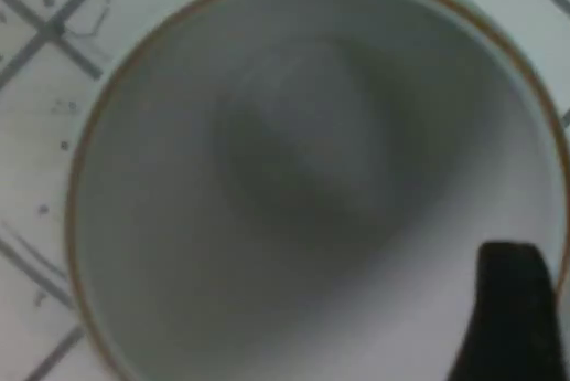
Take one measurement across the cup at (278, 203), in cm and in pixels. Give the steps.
Actual size ≈ 7.2 cm
Endpoints: (68, 203), (563, 203)
Apparent size = 563 - 68 = 495 px
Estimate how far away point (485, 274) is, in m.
0.100
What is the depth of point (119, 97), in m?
0.144
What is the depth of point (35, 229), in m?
0.215
